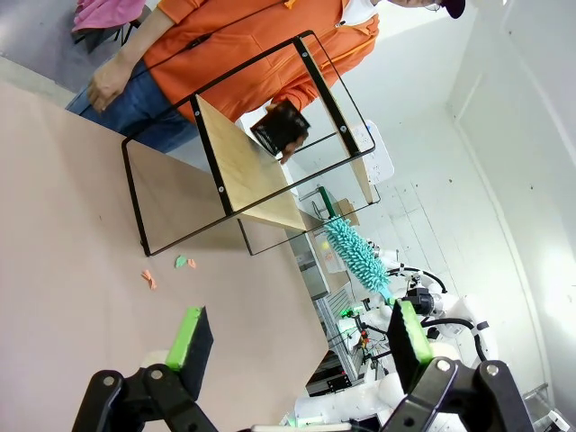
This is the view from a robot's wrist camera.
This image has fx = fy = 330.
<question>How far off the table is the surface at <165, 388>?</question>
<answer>0.243 m</answer>
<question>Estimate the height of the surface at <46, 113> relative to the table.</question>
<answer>0.000 m</answer>
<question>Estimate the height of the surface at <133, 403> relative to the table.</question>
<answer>0.230 m</answer>
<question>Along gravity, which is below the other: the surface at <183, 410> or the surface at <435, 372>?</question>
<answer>The surface at <183, 410></answer>
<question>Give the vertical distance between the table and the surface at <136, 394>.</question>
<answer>0.231 m</answer>
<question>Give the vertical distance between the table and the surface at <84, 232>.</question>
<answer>0.000 m</answer>
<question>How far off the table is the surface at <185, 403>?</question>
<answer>0.250 m</answer>
